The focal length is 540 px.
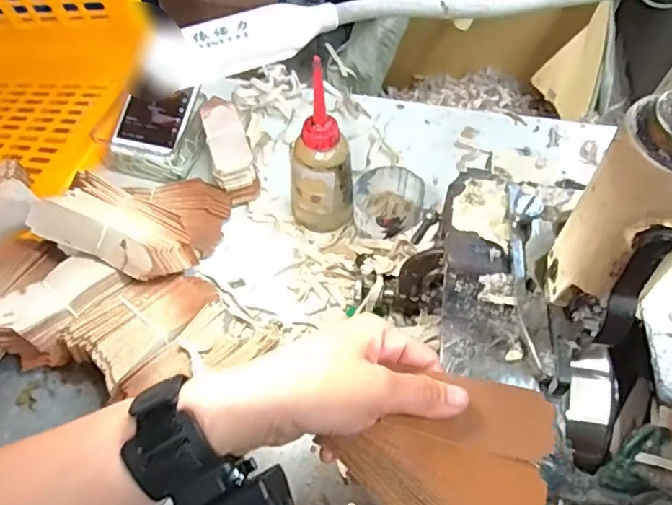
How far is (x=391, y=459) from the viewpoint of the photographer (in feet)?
0.867

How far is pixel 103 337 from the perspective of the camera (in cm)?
44.5

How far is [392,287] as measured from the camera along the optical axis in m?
0.473

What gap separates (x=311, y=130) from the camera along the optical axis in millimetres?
468

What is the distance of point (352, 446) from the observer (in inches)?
10.81

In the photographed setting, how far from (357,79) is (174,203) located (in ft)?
1.737

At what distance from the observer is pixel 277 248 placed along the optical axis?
0.543 m

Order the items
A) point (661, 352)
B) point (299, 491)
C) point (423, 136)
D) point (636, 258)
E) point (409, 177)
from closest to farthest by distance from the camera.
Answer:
point (636, 258) → point (661, 352) → point (299, 491) → point (409, 177) → point (423, 136)

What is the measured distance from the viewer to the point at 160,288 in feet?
1.564

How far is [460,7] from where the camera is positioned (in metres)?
0.245

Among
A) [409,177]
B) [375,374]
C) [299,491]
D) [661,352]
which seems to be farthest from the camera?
[409,177]

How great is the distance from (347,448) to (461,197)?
210mm

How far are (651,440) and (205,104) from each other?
1.650 feet

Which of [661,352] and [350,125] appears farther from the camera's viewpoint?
[350,125]

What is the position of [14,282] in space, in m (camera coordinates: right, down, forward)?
(-0.272, 0.025, 0.453)

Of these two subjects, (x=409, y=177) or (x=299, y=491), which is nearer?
(x=299, y=491)

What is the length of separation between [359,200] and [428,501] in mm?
345

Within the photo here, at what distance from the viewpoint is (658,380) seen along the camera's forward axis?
0.319 meters

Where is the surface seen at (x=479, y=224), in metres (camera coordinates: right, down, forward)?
(0.104, -0.021, 0.387)

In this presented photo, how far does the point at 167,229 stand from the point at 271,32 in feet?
0.908

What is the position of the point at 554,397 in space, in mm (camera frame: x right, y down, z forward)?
(129, 86, 315)

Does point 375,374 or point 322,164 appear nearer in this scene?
point 375,374

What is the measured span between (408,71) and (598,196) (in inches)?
43.02
